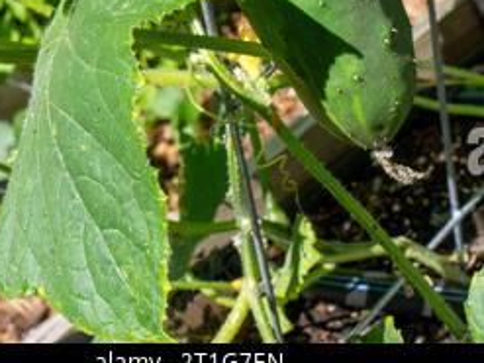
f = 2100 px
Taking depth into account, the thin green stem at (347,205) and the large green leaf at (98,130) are 6 inches apart.
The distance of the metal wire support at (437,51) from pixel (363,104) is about 8 inches.
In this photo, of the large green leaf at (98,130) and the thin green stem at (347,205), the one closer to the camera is the large green leaf.
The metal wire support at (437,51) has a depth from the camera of 33 inches.
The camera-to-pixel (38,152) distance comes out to 24 inches.
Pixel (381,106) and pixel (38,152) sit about 4 inches from each other.
